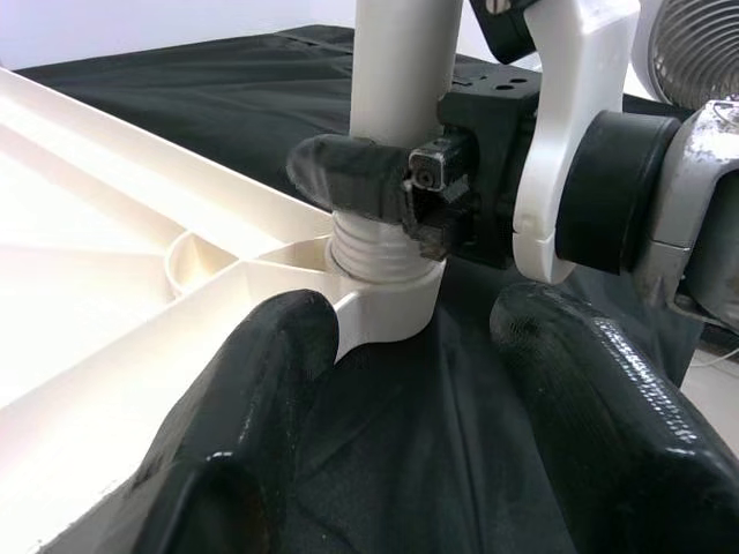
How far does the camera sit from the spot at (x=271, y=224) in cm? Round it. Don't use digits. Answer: twenty-four centimetres
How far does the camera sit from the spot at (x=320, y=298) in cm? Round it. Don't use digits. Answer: ten centimetres
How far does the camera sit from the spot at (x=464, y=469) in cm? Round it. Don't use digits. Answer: seventeen centimetres
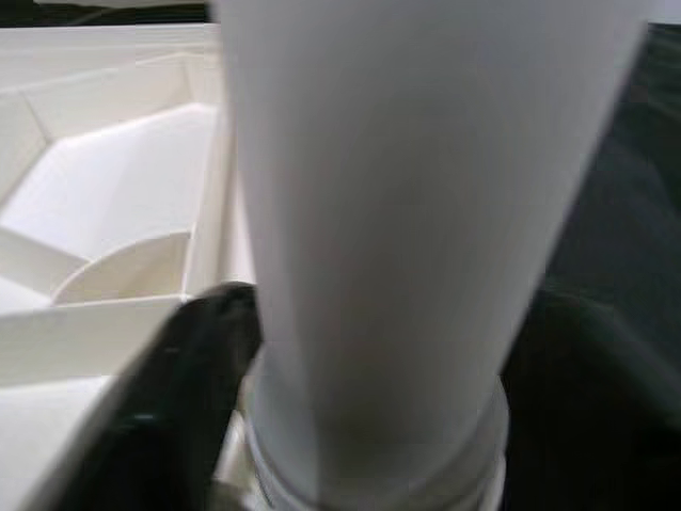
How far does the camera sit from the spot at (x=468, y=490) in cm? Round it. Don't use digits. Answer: six centimetres
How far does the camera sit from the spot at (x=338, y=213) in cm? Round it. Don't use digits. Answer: five centimetres
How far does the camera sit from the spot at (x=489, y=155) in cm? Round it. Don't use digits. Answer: five centimetres
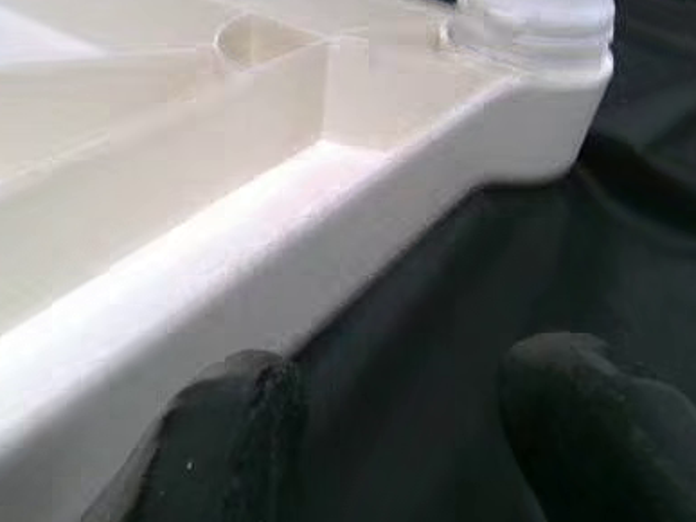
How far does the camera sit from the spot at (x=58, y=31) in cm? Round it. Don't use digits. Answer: twenty-six centimetres
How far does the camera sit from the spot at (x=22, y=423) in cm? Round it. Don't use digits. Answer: ten centimetres
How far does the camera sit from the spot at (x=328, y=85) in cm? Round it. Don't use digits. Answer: twenty-one centimetres
